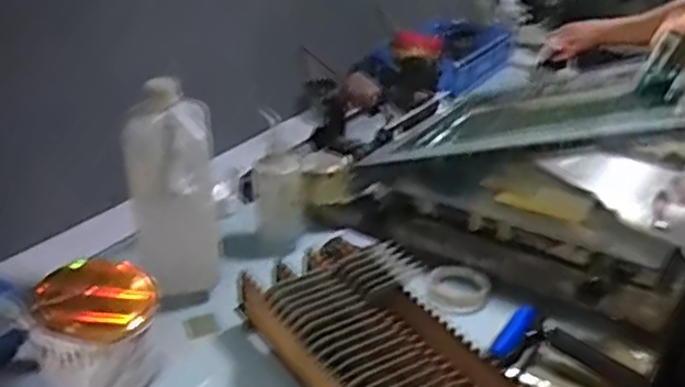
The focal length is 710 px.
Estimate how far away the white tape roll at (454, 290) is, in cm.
103.6
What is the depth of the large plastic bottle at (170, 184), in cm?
99.5
